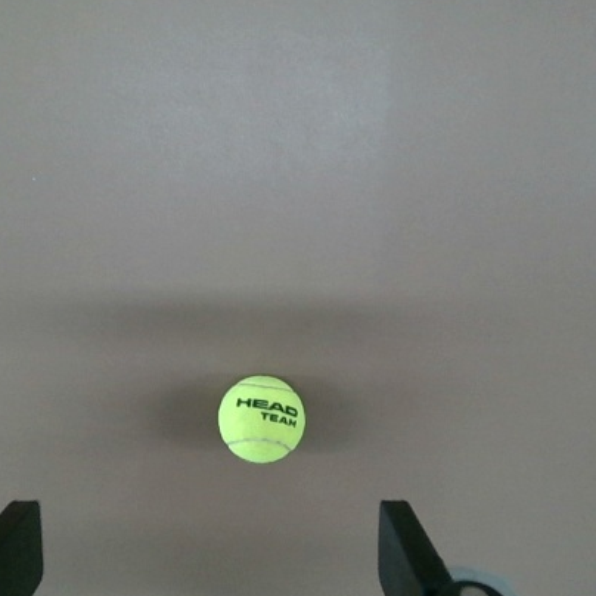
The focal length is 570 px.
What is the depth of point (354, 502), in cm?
48.2
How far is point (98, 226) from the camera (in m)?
0.445
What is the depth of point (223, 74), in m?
0.424
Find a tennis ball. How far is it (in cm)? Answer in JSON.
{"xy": [261, 416], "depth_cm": 41.4}
